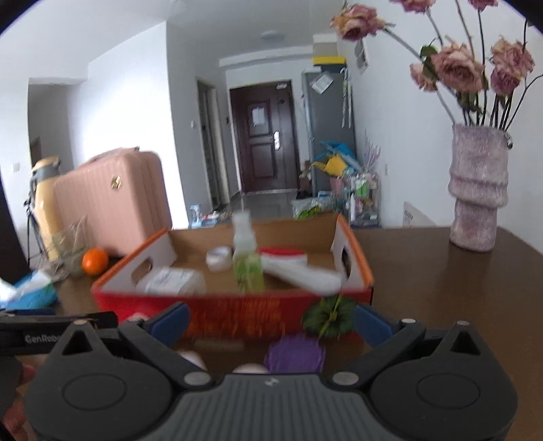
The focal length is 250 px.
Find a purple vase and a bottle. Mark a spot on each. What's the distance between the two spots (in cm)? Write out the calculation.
Purple vase: at (479, 178), depth ≈ 32.8 cm
Bottle: at (246, 259), depth ≈ 27.0 cm
Offset in the image plane ≈ 42.3 cm
Depth offset = 32.8 - 27.0 = 5.8 cm
Straight-line distance = sqrt(offset in the image plane^2 + depth offset^2) = sqrt(42.3^2 + 5.8^2) = 42.7 cm
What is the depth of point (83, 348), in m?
0.07
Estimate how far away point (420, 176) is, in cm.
108.9
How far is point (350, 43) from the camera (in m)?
1.95
